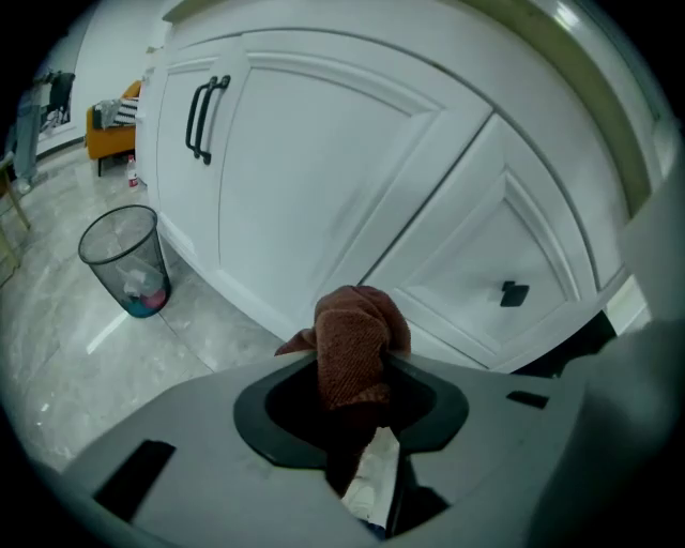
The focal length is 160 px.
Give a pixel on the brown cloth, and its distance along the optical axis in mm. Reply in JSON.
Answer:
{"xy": [353, 337], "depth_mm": 85}

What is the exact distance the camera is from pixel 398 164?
0.111m

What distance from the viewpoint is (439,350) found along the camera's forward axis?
21.2 centimetres

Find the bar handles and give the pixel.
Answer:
[203,112]

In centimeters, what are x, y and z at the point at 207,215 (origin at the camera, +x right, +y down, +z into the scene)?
(-23.0, -9.7, 21.5)

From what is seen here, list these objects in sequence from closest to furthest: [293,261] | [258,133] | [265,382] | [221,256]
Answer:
[265,382]
[258,133]
[293,261]
[221,256]

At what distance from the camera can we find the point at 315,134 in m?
0.116

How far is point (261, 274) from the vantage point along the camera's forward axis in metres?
0.245

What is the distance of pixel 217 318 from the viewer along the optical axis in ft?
1.423

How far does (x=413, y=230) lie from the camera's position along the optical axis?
13.5 centimetres

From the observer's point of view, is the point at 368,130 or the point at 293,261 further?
the point at 293,261

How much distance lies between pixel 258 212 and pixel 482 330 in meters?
0.327

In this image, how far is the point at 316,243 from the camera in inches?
7.04

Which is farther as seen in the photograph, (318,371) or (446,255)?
(446,255)

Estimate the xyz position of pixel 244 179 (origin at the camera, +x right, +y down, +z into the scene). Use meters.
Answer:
(-0.120, -0.113, 0.161)

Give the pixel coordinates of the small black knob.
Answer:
[514, 293]

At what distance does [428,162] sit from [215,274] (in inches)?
16.46

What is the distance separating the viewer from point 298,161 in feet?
0.440

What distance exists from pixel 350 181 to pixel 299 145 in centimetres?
6.2

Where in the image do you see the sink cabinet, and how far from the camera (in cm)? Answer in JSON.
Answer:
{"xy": [310, 182], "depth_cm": 14.3}

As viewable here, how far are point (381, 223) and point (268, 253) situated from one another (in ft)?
0.521
